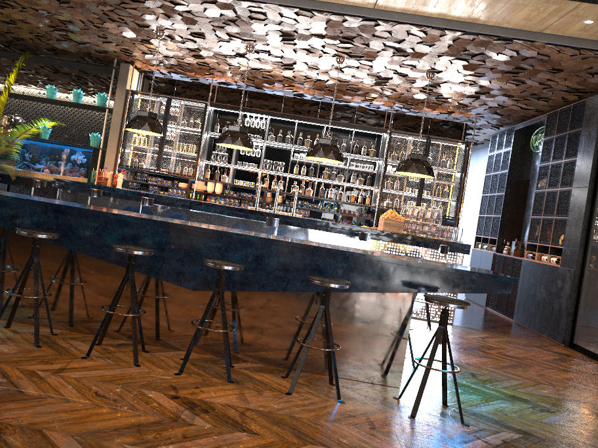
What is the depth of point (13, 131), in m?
11.668
